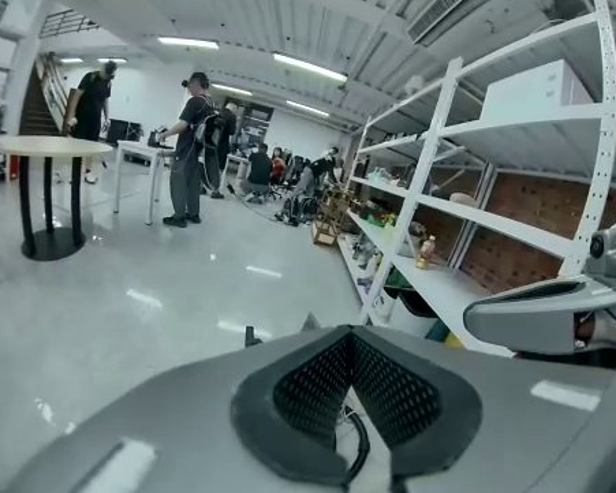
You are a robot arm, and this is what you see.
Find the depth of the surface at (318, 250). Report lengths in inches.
About 103.8 in.

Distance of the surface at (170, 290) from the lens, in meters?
About 1.290 m.

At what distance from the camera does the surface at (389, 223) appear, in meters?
About 1.878 m.

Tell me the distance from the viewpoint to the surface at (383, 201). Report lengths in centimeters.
About 270.3 cm.

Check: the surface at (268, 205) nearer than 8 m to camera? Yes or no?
Yes.

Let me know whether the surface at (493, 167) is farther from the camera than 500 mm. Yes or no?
Yes.

